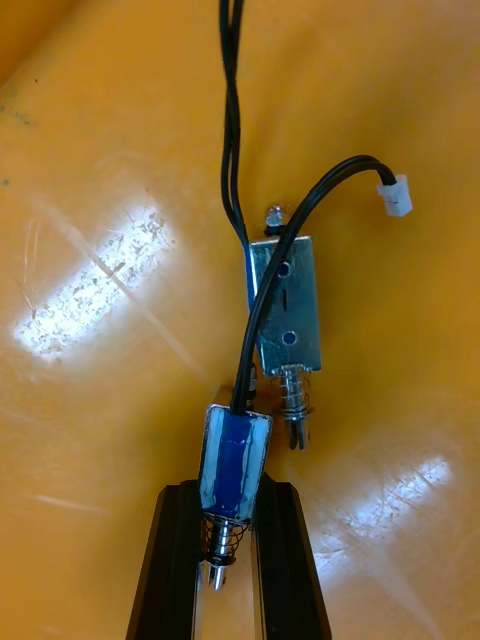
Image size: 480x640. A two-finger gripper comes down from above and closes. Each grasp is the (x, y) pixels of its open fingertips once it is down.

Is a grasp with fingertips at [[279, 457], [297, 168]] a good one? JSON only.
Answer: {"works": false, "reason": "slips"}

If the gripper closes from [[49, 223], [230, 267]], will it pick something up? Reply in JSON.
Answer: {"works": false, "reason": "finger_hits_object"}

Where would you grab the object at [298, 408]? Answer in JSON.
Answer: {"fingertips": [[192, 272], [371, 323]]}

